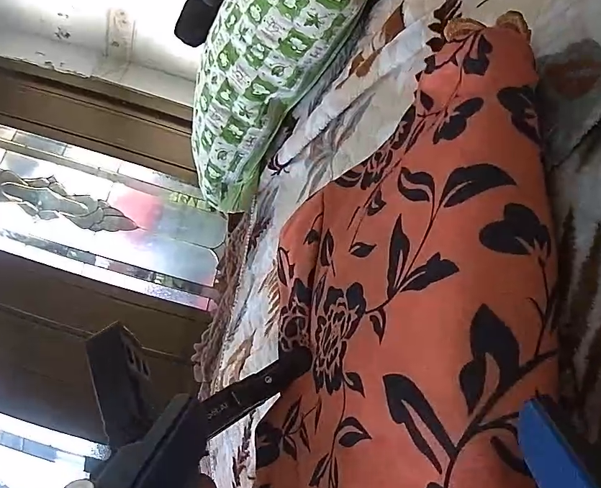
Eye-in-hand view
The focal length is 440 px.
(1) Tell me the distance from the viewpoint to the garment seen at (422, 342). I need it in centimetres.
Solution: That's 16.3 centimetres.
(2) From where the camera stands, is the spot at (46, 29) or the spot at (43, 371) closer?
Solution: It looks like the spot at (43, 371) is nearer.
(3) What distance separates the spot at (402, 339) from the camera, in centimetres?
Solution: Close to 17.7 centimetres.
(4) How far does the camera sit from the spot at (93, 57), in centimetres?
Solution: It's about 123.8 centimetres away.
(5) The spot at (52, 401) vs the spot at (215, 180): is the first one farther from the camera? Return a boolean.
Solution: true
